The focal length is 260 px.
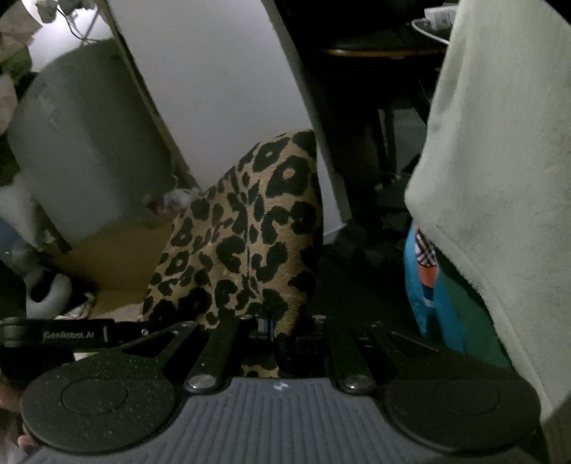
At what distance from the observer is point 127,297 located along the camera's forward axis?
777 mm

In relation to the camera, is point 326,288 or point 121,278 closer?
point 326,288

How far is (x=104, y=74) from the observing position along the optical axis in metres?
0.566

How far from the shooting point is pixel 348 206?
0.509 m

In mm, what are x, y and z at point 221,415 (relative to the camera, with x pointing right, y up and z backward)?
(-13, -36, -46)

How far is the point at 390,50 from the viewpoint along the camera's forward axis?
380 mm

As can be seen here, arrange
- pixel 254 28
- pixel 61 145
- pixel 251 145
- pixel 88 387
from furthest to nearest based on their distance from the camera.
pixel 61 145, pixel 251 145, pixel 254 28, pixel 88 387

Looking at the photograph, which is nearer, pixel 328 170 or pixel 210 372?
pixel 210 372

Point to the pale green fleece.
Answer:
(500, 178)

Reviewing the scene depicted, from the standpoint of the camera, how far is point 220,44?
0.315m

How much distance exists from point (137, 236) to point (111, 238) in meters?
0.129

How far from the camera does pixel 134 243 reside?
25.02 inches

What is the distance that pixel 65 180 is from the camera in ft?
2.039

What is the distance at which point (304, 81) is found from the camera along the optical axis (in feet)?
1.326

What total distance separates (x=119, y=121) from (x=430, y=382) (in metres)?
0.888

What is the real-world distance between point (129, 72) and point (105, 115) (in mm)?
209

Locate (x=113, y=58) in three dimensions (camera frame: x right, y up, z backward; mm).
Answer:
(-554, 608, -585)

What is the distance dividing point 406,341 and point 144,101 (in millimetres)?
902
